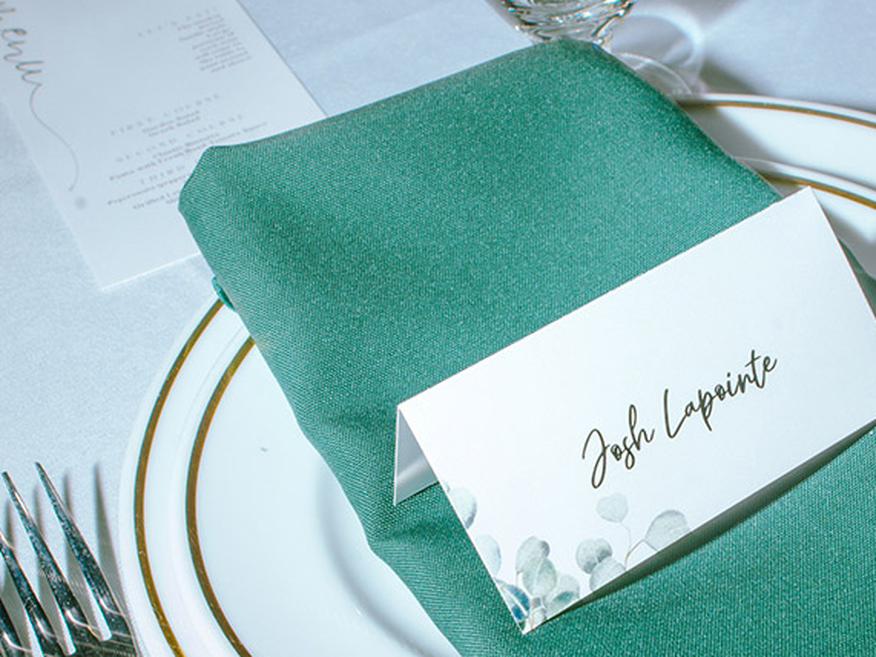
Operator: Figure out the length of the white place card near [654, 409].
Robot: 9.9 cm
Operator: How much distance separates the camera from the white place card near [654, 409]?
Robot: 34.6 cm
Operator: depth from camera for the folded green napkin near [789, 613]
Robot: 33.7 cm
